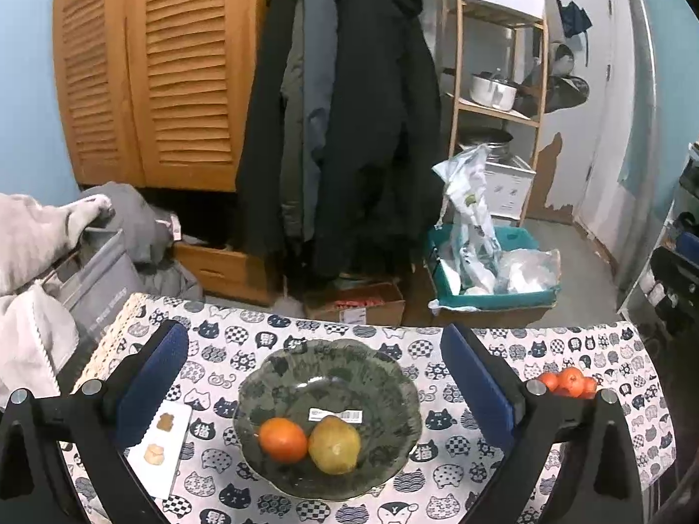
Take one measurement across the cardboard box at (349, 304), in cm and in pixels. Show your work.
Physical size ≈ 30.3 cm
Endpoints: (304, 304), (404, 304)
Apparent size = 404 − 304 = 100 px
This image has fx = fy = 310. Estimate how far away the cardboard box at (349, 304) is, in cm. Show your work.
Depth = focal length × physical size / apparent size = 310 × 30.3 / 100 = 93.9 cm
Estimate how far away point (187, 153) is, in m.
0.760
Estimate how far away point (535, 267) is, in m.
0.616
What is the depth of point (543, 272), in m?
0.606
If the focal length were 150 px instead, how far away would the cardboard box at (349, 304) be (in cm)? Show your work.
Depth = focal length × physical size / apparent size = 150 × 30.3 / 100 = 45.5 cm
